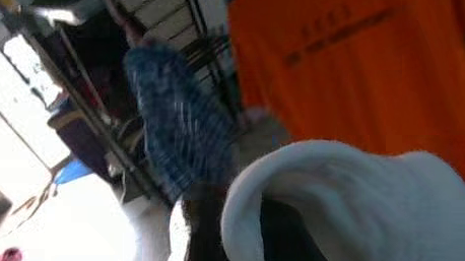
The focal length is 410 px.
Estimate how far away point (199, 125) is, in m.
0.692
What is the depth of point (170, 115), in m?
0.693
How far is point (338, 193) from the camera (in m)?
0.082
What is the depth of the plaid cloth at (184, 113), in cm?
70.3
